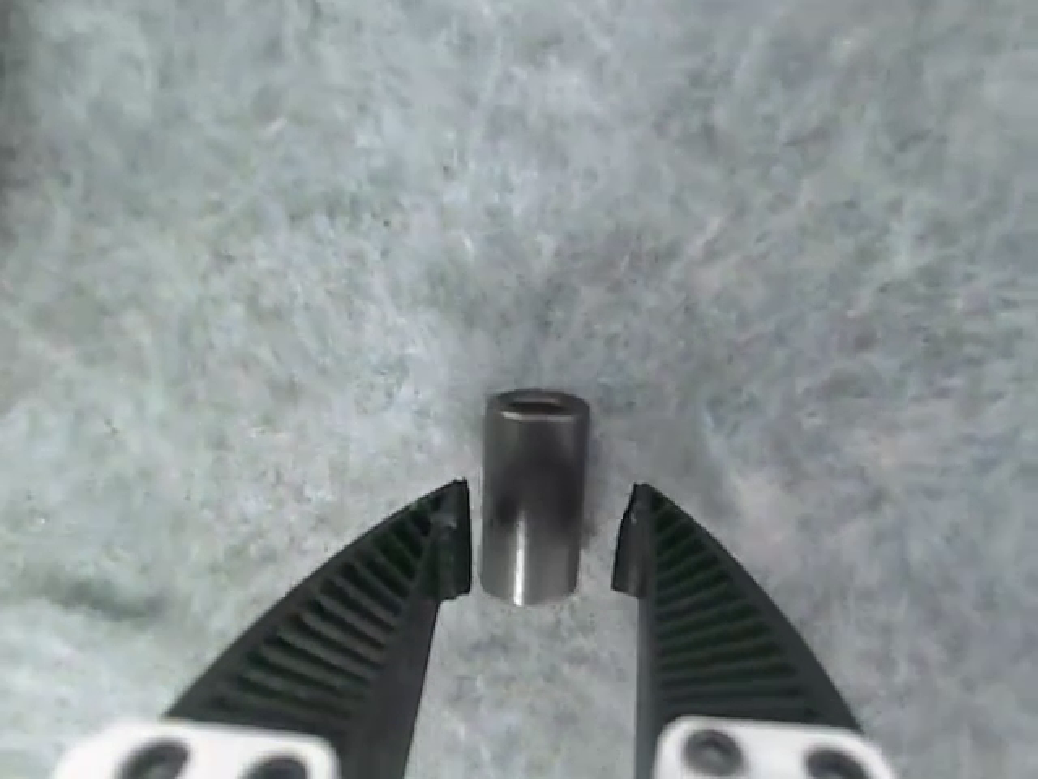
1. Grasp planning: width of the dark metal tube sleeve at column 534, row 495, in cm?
The physical width of the dark metal tube sleeve at column 534, row 495 comes out to 1.7 centimetres.
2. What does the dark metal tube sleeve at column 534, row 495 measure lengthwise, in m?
Physically, the dark metal tube sleeve at column 534, row 495 is about 0.036 metres in length.
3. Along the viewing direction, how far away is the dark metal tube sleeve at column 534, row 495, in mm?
From the lens, the dark metal tube sleeve at column 534, row 495 is about 119 millimetres away.
